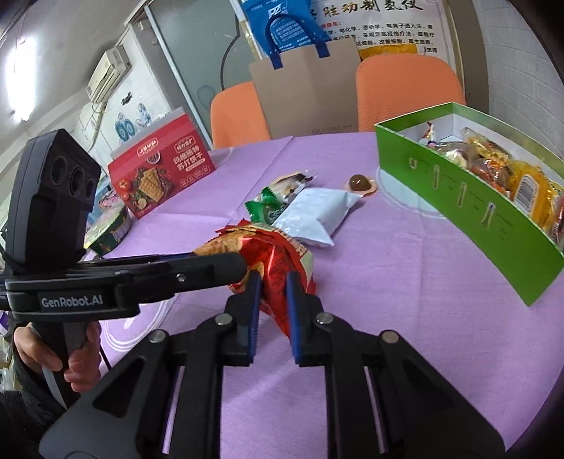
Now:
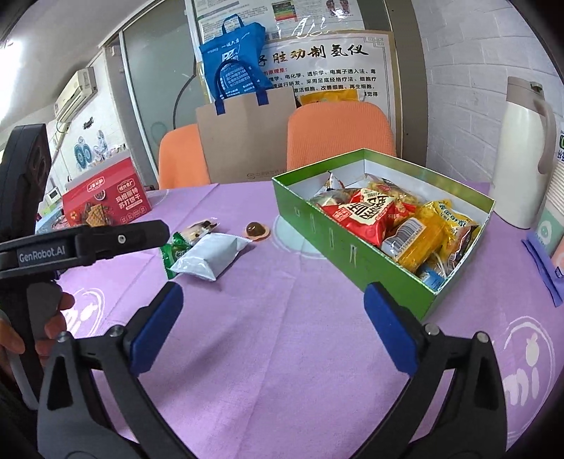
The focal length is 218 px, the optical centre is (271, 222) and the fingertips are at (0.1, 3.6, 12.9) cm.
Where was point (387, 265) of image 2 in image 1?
[530, 227]
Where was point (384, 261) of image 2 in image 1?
[528, 222]
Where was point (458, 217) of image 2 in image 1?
[555, 185]
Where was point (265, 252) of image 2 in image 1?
[378, 210]
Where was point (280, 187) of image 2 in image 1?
[388, 134]
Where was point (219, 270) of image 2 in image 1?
[330, 232]
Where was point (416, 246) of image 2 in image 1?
[536, 208]
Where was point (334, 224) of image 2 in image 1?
[471, 177]
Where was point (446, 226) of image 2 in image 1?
[547, 194]
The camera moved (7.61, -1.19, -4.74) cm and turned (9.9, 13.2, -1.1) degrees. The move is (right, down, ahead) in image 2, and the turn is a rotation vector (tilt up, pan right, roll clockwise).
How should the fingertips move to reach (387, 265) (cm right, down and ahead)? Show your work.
Same point in image 1: (530, 227)
Lens distortion: too large to triangulate
Depth ≈ 15.5 cm
Right of the camera ≈ 9.4 cm
Down from the camera ≈ 3.5 cm
From the fingertips = (right, down, depth) − fingertips = (9.4, 3.5, 15.5) − (0.1, 3.6, 12.9) = (9.3, -0.1, 2.6) cm
Between the fingers? no
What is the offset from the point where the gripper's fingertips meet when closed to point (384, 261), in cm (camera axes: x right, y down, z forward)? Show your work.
Same point in image 1: (528, 222)
Lens distortion: too large to triangulate
Depth ≈ 15.7 cm
Right of the camera ≈ 9.1 cm
Down from the camera ≈ 3.1 cm
From the fingertips = (right, down, depth) − fingertips = (9.1, 3.1, 15.7) − (0.1, 3.6, 12.9) = (9.0, -0.5, 2.8) cm
Between the fingers? no
